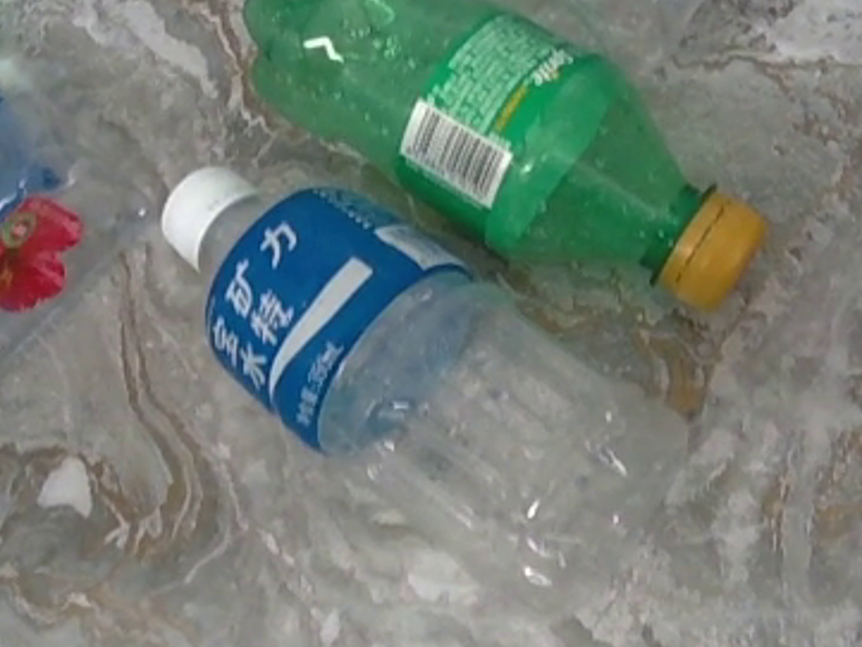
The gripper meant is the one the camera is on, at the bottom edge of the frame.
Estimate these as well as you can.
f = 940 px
In the left-right direction, how far is the yellow cap at (712, 251) from the fingers? Reply in plain English.
Close to 0.074 m to the right.
Give the along-axis distance from the fingertip plane to the white-capped bottle at (347, 330). Reply in plain English.
The white-capped bottle at (347, 330) is 0.131 m ahead.
What depth would a depth sensor at the camera report for the yellow cap at (712, 251)? Reply in plain English.
Looks like 0.237 m.
